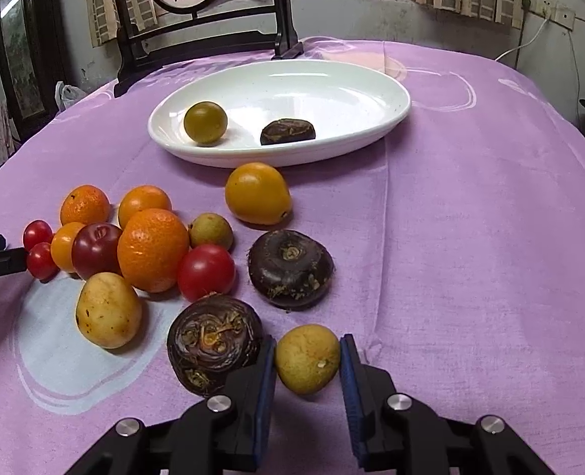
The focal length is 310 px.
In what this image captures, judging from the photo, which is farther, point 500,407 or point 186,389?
point 186,389

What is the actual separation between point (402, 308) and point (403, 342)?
0.02m

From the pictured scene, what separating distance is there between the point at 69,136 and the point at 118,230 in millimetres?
359

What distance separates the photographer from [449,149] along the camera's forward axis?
0.23 metres

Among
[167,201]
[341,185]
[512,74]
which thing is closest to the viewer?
[167,201]

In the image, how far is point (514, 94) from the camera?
322 millimetres

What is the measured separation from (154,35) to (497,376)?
2.323 ft

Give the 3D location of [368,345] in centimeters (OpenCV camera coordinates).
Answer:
(3.4, 4.8, 13.0)

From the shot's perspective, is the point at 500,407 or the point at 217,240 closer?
the point at 500,407

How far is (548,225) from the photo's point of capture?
16.5 centimetres

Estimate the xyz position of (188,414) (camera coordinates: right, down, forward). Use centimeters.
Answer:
(-2.8, 4.5, 6.7)

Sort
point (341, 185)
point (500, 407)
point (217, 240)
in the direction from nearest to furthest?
1. point (500, 407)
2. point (217, 240)
3. point (341, 185)

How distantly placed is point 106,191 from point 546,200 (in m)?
0.38

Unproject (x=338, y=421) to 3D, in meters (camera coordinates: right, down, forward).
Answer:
(0.018, 0.074, 0.108)

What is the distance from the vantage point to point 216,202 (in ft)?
0.71

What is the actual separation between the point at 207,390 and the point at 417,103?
32.9 cm

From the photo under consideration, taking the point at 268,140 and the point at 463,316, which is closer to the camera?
the point at 463,316

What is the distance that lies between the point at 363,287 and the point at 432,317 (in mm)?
38

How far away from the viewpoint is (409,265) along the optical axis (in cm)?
15.8

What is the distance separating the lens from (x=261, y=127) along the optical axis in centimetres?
28.2

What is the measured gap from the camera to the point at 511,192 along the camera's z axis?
0.19 meters

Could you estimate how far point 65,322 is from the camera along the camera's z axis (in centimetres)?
15.4

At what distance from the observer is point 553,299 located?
0.13 metres
